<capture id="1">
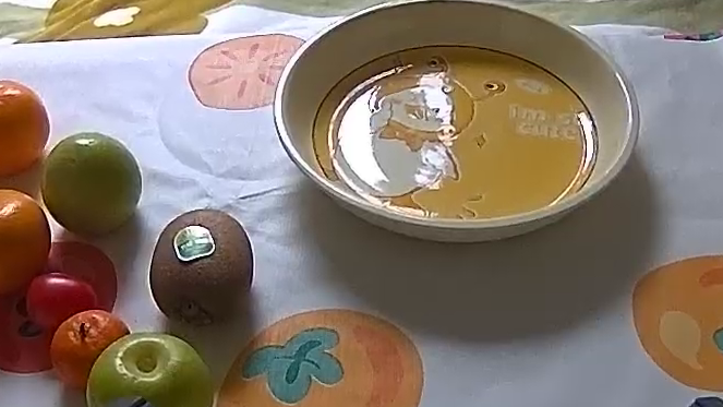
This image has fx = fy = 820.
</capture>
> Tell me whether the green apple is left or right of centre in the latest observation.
Left
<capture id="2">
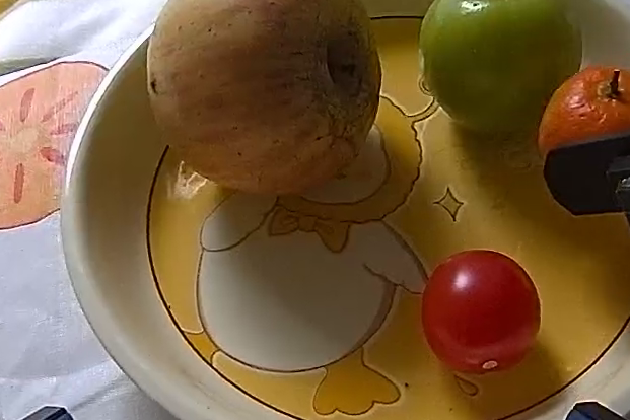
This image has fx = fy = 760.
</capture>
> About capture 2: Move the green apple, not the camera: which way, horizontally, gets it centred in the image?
Left
